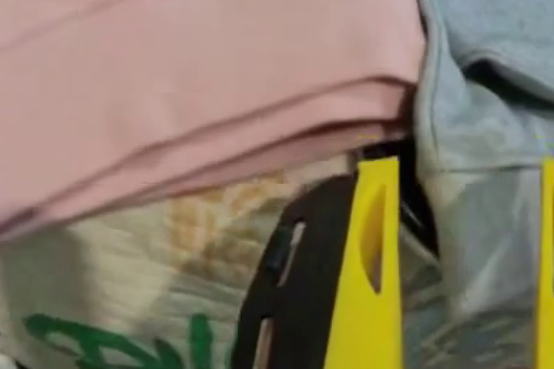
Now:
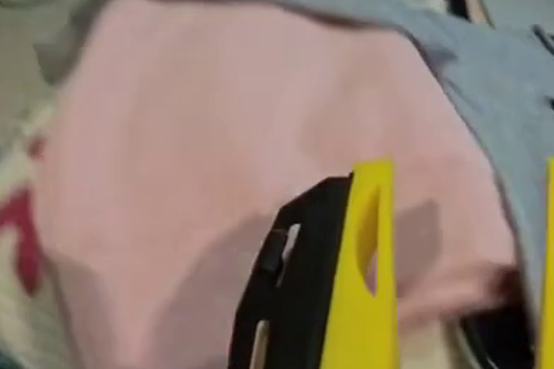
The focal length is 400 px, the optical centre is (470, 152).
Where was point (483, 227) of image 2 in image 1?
[390, 23]
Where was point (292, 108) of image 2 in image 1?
out of view
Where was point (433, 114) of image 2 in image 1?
out of view
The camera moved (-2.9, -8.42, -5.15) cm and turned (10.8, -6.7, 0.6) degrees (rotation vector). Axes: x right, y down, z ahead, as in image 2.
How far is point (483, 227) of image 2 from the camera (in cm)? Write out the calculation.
Same point in image 1: (390, 23)
Lens distortion: small
Without the rotation = (390, 23) rotated by (-10.8, 6.7, -0.6) degrees = (439, 104)
Disparity in y = 104 − 227 = -123 px
Pixels from centre = 104 − 152 = -48 px
Depth = (focal length × move down − pixels from centre × move ahead) / disparity = (400 × (-8.42) − (-48) × (-5.15)) / (-123) = (-3368 − 247.2) / (-123) = -3615.2 / (-123) = 29.4 cm
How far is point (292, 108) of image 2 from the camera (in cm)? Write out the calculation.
Same point in image 1: out of view, so can't triangulate
Depth by eye ≈ 29.9 cm
